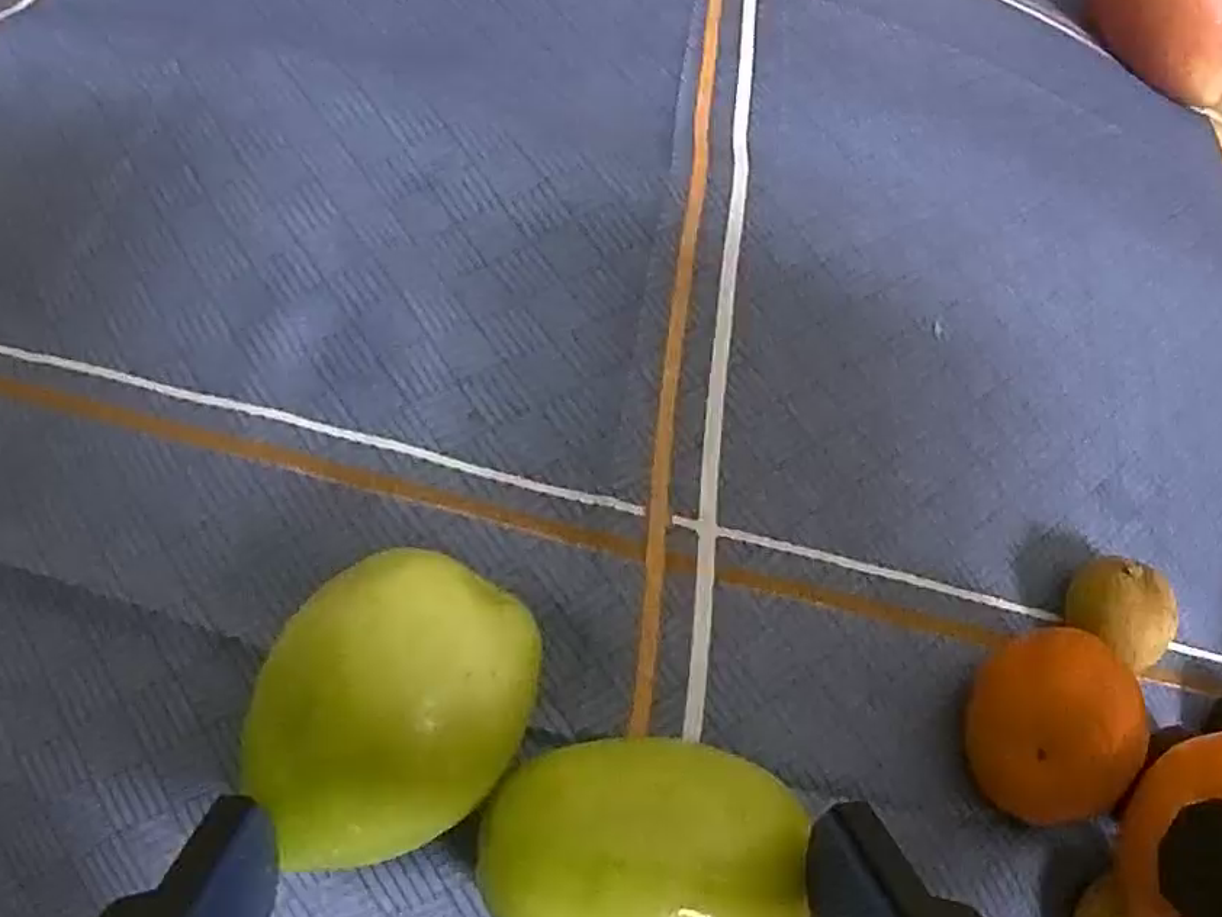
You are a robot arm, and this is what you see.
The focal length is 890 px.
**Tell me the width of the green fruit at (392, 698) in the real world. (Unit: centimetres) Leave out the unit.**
3.7

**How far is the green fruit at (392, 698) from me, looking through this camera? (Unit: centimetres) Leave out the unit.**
11.7

